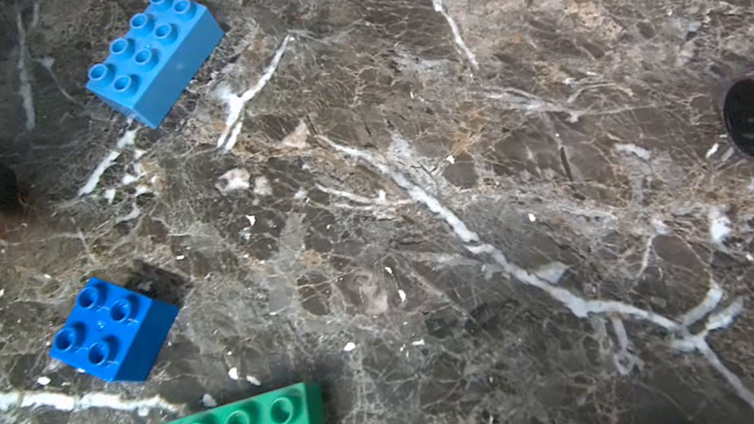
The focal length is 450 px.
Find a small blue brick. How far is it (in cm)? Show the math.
Pixel: (143, 76)
Endpoints: (115, 109), (193, 2)
Size in pixels = sqrt((193 - 115)^2 + (109 - 2)^2) = 132 px
Actual size: about 6.4 cm
Depth = focal length * actual size / size in pixels = 450 * 6.4 / 132 = 21.8 cm
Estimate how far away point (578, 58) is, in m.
0.23
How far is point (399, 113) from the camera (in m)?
0.23
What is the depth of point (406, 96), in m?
0.23
